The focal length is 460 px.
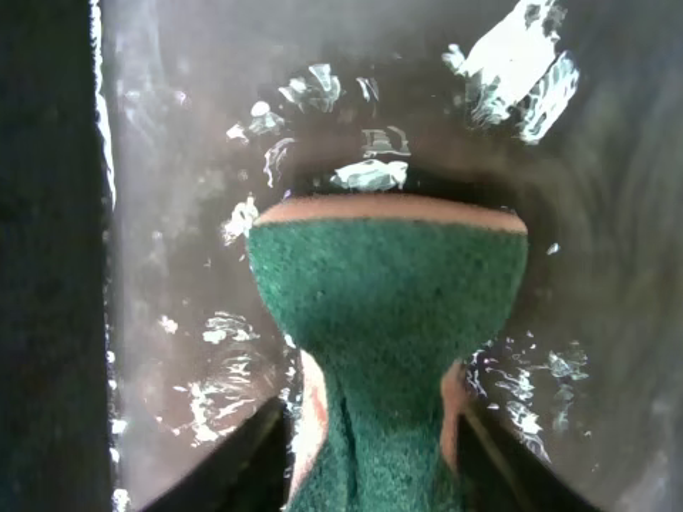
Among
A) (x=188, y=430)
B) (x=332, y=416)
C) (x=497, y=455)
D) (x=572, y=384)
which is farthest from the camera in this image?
(x=188, y=430)

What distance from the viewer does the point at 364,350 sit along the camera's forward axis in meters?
0.09

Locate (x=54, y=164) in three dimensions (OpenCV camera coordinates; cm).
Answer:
(-6.7, -2.1, 11.1)

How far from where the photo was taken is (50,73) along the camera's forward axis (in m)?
0.10

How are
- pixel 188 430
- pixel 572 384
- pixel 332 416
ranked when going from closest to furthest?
1. pixel 332 416
2. pixel 572 384
3. pixel 188 430

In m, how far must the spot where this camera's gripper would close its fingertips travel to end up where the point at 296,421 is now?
0.05

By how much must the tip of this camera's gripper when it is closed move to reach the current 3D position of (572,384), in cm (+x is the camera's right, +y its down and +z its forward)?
(5.5, -0.1, 2.2)

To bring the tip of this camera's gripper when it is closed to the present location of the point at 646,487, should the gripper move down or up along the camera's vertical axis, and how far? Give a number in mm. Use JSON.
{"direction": "down", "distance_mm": 29}

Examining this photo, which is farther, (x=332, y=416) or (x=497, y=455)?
(x=332, y=416)

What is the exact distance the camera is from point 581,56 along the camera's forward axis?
0.312 ft

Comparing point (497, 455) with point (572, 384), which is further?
point (572, 384)

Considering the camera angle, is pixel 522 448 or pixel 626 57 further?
pixel 626 57

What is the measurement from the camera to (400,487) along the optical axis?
3.58 inches

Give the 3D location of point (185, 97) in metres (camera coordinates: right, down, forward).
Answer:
(-0.038, -0.039, 0.115)

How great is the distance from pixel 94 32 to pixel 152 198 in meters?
0.04

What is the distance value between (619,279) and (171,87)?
118 millimetres

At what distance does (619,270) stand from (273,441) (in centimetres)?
8.7

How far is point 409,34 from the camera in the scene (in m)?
0.10

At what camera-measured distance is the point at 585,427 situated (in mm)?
119

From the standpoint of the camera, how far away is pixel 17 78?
9.9cm

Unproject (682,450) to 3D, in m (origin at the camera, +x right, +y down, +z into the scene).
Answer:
(0.090, 0.051, 0.116)

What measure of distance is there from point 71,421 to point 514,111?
140mm

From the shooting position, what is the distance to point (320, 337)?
8.9cm

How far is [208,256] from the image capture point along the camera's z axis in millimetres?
126

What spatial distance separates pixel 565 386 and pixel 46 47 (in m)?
0.15

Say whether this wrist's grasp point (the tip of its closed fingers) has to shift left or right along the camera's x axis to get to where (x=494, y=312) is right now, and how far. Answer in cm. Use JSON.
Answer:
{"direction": "right", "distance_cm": 2.4}
